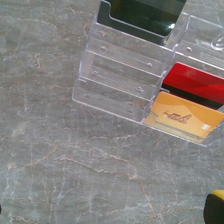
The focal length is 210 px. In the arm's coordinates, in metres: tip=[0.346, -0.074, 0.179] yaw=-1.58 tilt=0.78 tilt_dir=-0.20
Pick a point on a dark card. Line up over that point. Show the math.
Dark card: at (143, 11)
Spot straight below the gripper: (78, 193)
Error right in the image ≈ 0.060 m
Error up in the image ≈ 0.189 m
Image right, in the arm's axes = (cos(yaw), sin(yaw)) = (cos(-1.58), sin(-1.58)) = (-0.009, -1.000)
Image up, in the arm's axes = (-sin(yaw), cos(yaw)) = (1.000, -0.009)
Move = error right × image right + error up × image up = 0.060 × (-0.009, -1.000) + 0.189 × (1.000, -0.009) = (0.188, -0.062) m
Target = tip + move = (0.346, -0.074) + (0.188, -0.062) = (0.534, -0.136) m
Distance to move = √(0.188² + (-0.062)²) = 0.198 m
Lined up before moving (within 0.02 m)? 0.198 ≥ 0.02, so no
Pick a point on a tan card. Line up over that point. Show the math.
Tan card: at (186, 117)
Spot straight below the gripper: (78, 193)
Error right in the image ≈ 0.132 m
Error up in the image ≈ 0.091 m
Image right, in the arm's axes = (cos(yaw), sin(yaw)) = (cos(-1.58), sin(-1.58)) = (-0.009, -1.000)
Image up, in the arm's axes = (-sin(yaw), cos(yaw)) = (1.000, -0.009)
Move = error right × image right + error up × image up = 0.132 × (-0.009, -1.000) + 0.091 × (1.000, -0.009) = (0.090, -0.133) m
Target = tip + move = (0.346, -0.074) + (0.090, -0.133) = (0.436, -0.207) m
Distance to move = √(0.090² + (-0.133)²) = 0.161 m
Lined up before moving (within 0.02 m)? 0.161 ≥ 0.02, so no
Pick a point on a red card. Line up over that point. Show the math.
Red card: at (204, 86)
Spot straight below the gripper: (78, 193)
Error right in the image ≈ 0.144 m
Error up in the image ≈ 0.120 m
Image right, in the arm's axes = (cos(yaw), sin(yaw)) = (cos(-1.58), sin(-1.58)) = (-0.009, -1.000)
Image up, in the arm's axes = (-sin(yaw), cos(yaw)) = (1.000, -0.009)
Move = error right × image right + error up × image up = 0.144 × (-0.009, -1.000) + 0.120 × (1.000, -0.009) = (0.119, -0.145) m
Target = tip + move = (0.346, -0.074) + (0.119, -0.145) = (0.465, -0.219) m
Distance to move = √(0.119² + (-0.145)²) = 0.188 m
Lined up before moving (within 0.02 m)? 0.188 ≥ 0.02, so no
